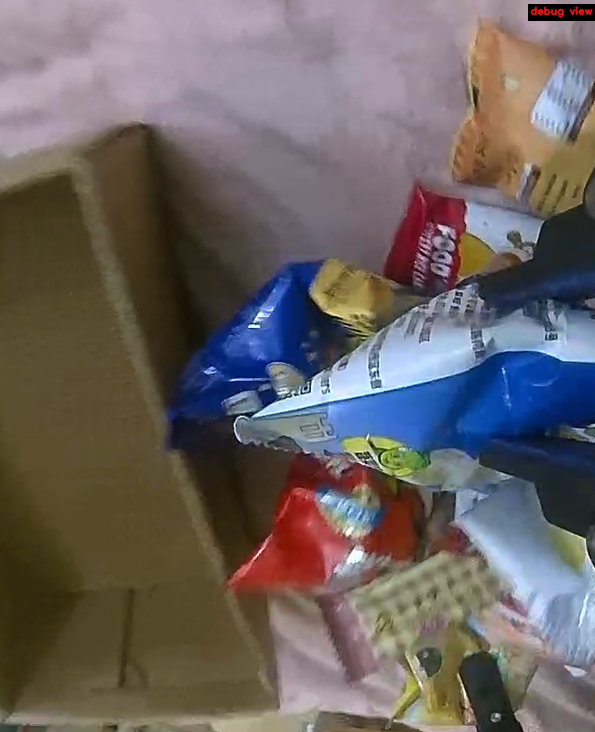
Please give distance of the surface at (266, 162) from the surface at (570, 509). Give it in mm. 161
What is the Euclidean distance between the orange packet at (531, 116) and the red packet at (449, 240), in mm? 52
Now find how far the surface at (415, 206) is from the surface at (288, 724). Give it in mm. 2148
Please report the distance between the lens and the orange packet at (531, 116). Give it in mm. 150
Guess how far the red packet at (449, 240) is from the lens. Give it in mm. 180
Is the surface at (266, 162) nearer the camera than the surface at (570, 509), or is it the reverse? surface at (570, 509)
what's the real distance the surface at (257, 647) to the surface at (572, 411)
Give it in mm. 239
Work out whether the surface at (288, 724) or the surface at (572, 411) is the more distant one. surface at (288, 724)
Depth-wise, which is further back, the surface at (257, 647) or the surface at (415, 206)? surface at (257, 647)
